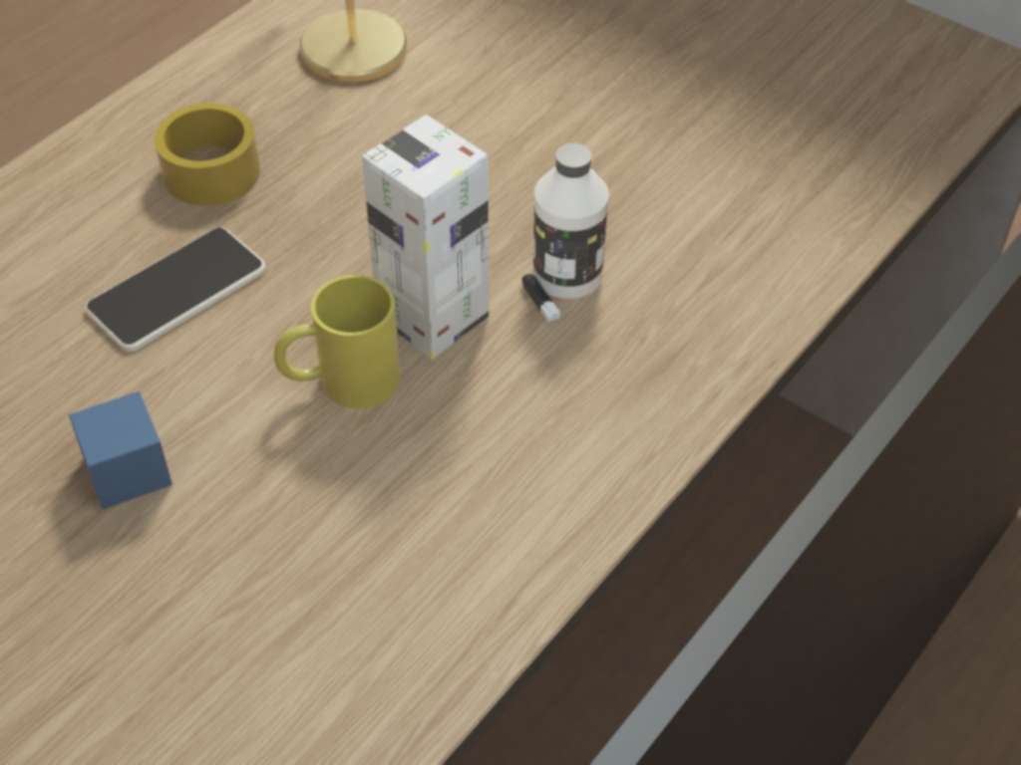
Give the depth of the mug seen at x=349, y=356 relative to the camera. Give it in cm. Digits only.
121

the depth at the cube seen at x=121, y=449, in cm? Digits only.
116

Which one is more distant from the lens: the spot at pixel x=544, y=130 or the bottle seen at x=569, y=225?
spot at pixel x=544, y=130

In terms of distance from the camera, does the spot at pixel x=880, y=433 exceed the plug seen at x=539, y=297?
No.

From where the camera sits, does the spot at pixel x=393, y=328 lie nearer than the spot at pixel x=225, y=196?
Yes.

Next, the distance between the cube seen at x=121, y=449 and the mug seen at x=349, y=356. Give it in cm. Digits only.
19

